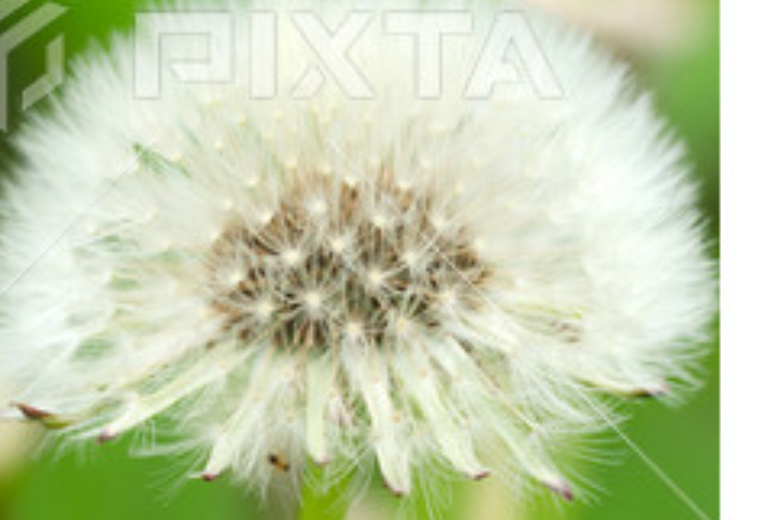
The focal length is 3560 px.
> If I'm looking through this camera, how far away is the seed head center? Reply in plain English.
21.6 centimetres from the camera.
